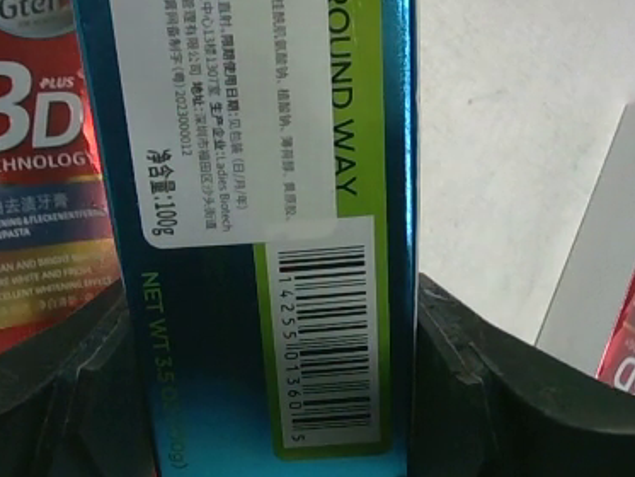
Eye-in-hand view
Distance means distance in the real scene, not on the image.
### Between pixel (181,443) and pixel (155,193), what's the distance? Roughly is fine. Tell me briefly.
Somewhere around 5 centimetres.

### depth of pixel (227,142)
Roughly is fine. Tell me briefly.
Somewhere near 10 centimetres.

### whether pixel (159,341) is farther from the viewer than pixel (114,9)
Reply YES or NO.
YES

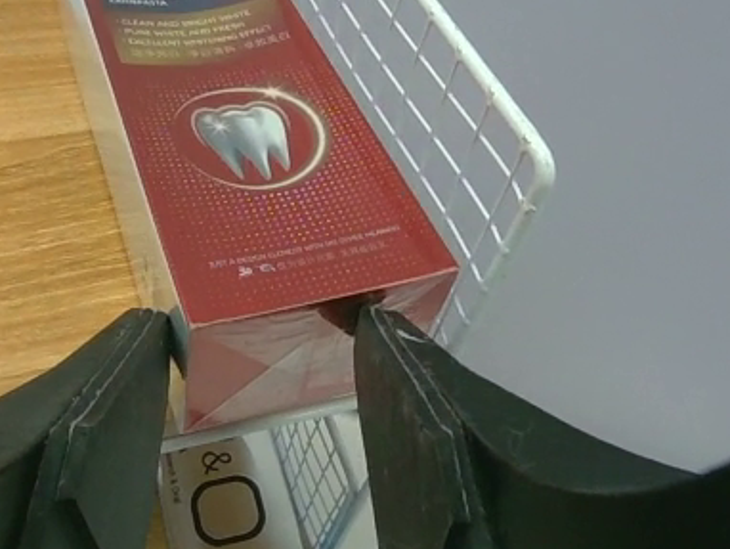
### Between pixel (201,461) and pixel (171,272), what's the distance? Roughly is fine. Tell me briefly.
Somewhere around 16 centimetres.

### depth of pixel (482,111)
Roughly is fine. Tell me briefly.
Somewhere near 15 centimetres.

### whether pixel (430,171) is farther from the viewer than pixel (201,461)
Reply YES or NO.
NO

